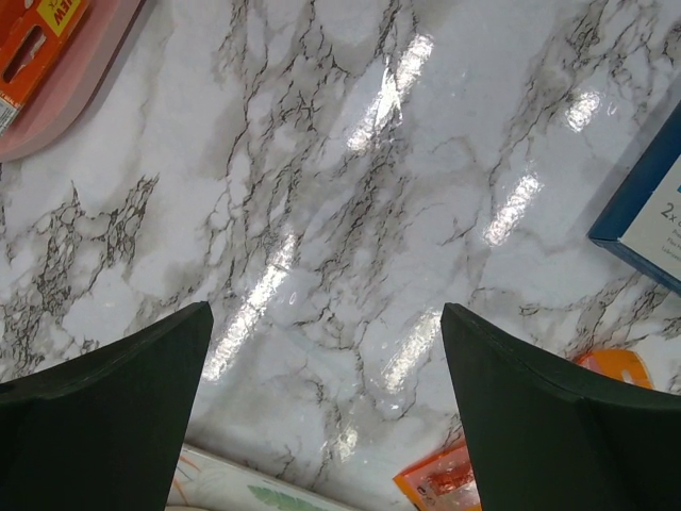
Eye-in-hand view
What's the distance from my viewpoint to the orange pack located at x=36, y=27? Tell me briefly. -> Approximately 21.9 centimetres.
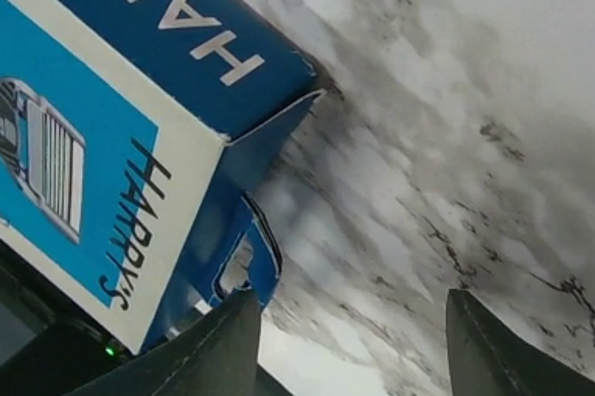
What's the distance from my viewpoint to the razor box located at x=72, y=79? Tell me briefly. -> Approximately 13.3 centimetres.
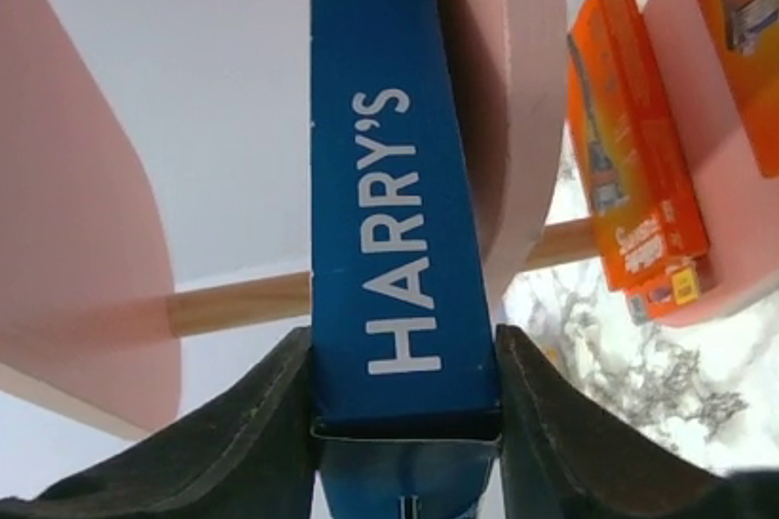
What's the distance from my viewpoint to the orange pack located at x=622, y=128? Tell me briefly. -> Approximately 44.6 centimetres.
